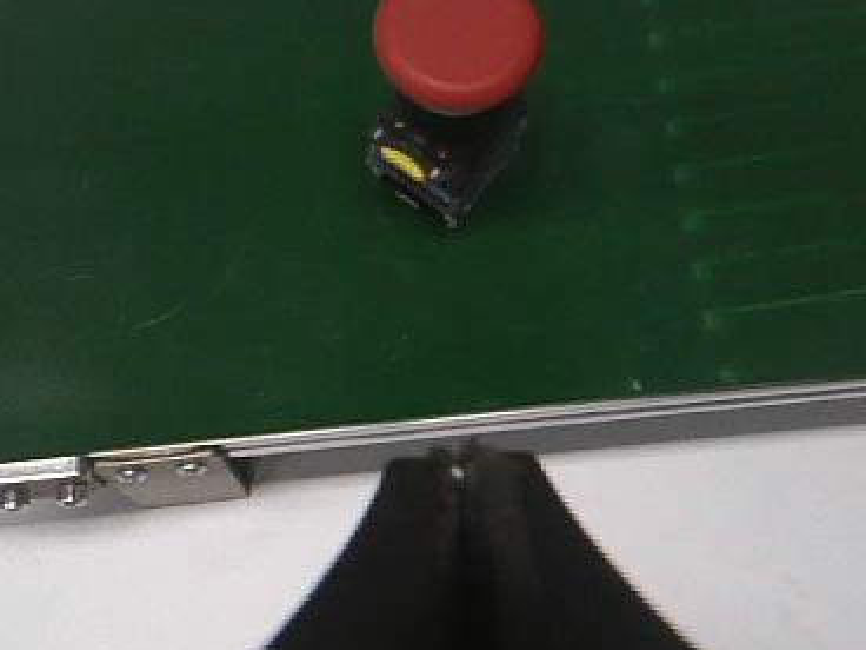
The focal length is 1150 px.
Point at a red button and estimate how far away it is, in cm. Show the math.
Pixel: (455, 24)
Edge pixels: (372, 37), (540, 37)
Apparent size = 540 − 372 = 168 px
Physical size ≈ 3.8 cm
Distance from the camera = focal length × physical size / apparent size = 1150 × 3.8 / 168 = 26.0 cm
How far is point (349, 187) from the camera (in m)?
0.329
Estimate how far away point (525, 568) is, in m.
0.093
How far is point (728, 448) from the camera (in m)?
0.379
